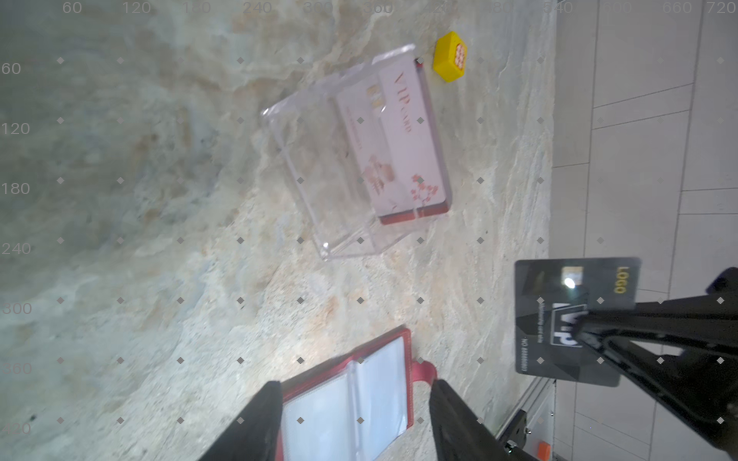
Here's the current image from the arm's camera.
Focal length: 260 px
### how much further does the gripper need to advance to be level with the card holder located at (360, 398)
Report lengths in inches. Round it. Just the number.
3

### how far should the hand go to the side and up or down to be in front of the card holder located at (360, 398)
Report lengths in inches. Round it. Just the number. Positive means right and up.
[0, -5]

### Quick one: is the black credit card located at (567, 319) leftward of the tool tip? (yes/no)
no

